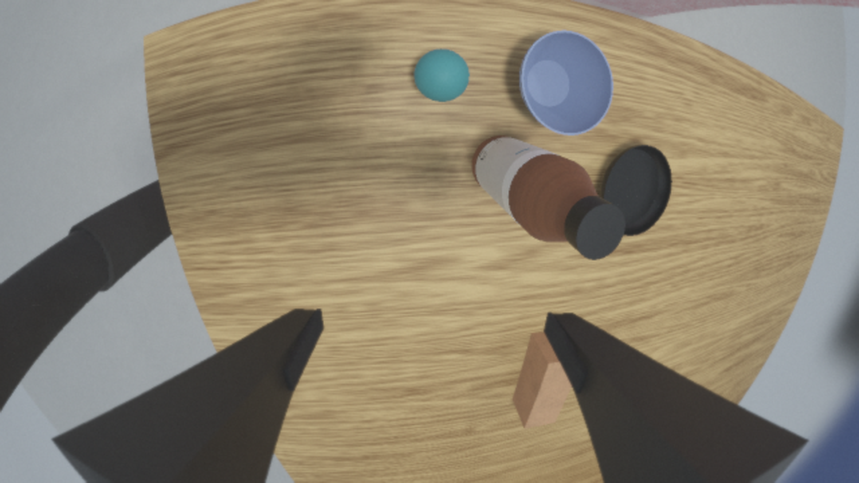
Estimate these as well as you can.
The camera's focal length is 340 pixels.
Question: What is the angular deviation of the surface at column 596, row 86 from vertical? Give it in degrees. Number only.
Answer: 25

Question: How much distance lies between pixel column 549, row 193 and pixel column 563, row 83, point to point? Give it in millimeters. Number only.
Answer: 163

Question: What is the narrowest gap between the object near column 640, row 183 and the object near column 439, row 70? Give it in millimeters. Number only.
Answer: 163

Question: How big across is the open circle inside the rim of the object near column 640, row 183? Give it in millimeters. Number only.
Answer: 99

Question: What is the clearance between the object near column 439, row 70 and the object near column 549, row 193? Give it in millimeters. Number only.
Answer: 48

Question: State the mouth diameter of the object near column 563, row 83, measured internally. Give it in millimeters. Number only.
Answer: 84

